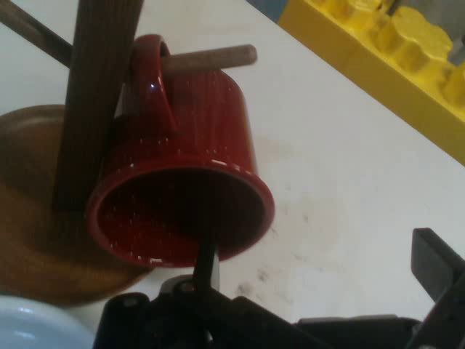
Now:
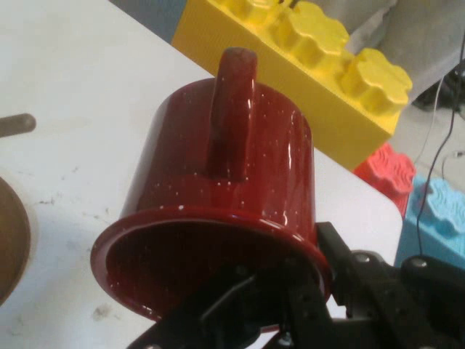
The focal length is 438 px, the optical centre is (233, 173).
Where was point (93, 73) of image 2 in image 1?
hidden
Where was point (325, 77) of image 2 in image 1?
[427, 84]
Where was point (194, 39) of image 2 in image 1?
hidden
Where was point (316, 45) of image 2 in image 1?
[421, 50]
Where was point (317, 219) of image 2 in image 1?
[450, 221]
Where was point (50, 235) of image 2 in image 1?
hidden
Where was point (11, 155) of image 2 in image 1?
hidden
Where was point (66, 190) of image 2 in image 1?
hidden
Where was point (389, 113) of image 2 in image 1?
out of view
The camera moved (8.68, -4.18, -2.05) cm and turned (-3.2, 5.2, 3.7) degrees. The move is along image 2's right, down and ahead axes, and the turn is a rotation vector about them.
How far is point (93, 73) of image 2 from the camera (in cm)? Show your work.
Match in image 1: hidden, so can't triangulate
Estimated depth ≈ 47.2 cm
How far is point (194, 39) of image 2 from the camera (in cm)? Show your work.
Match in image 1: hidden, so can't triangulate
Estimated depth ≈ 84.6 cm
